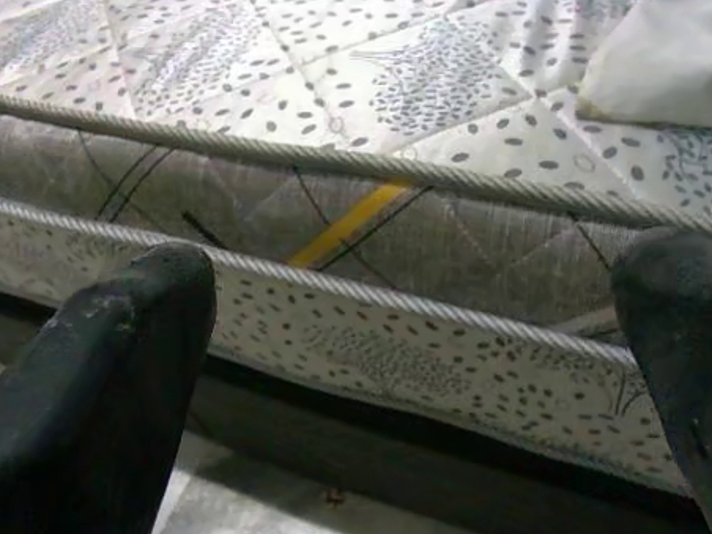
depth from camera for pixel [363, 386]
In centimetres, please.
43.6 centimetres

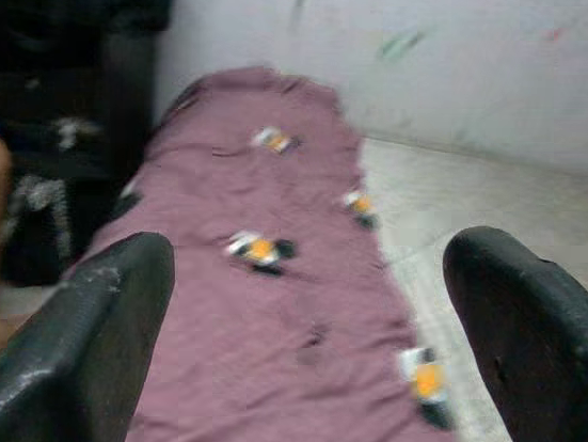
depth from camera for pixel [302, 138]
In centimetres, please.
110.8 centimetres

